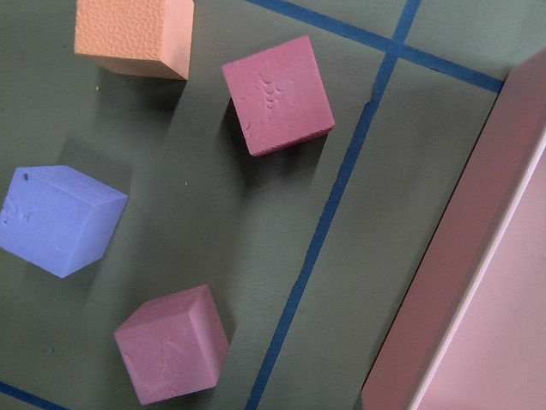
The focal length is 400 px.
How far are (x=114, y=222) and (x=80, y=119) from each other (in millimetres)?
90

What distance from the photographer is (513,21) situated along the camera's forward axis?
0.297 metres

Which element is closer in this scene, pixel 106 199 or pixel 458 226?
pixel 458 226

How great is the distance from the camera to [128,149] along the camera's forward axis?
1.076 feet

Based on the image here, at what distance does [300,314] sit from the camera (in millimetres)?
335

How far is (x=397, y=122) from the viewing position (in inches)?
12.25

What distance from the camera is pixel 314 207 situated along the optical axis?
1.061 ft

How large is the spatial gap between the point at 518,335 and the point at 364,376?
0.426 ft

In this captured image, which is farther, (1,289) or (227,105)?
(1,289)

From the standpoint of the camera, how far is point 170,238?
1.097 ft

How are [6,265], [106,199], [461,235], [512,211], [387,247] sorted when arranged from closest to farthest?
[512,211] < [461,235] < [106,199] < [387,247] < [6,265]

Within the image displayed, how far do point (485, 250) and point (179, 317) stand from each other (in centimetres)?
20.2

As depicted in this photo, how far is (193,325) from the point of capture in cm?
28.3

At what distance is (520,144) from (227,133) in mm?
204

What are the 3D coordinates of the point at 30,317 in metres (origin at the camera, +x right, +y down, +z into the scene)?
(-0.214, 0.100, 0.351)

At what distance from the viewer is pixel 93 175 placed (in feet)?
1.091

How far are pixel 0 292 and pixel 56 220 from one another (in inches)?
5.22

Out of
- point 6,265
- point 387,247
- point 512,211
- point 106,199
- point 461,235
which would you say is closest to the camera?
point 512,211

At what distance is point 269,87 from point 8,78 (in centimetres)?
23.0

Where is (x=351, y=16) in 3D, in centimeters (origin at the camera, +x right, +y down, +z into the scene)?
(6.0, -14.5, 30.5)

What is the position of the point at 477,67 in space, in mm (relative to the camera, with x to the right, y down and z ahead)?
(157, -105, 303)

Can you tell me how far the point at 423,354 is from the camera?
0.246 meters

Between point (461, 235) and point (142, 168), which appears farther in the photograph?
point (142, 168)
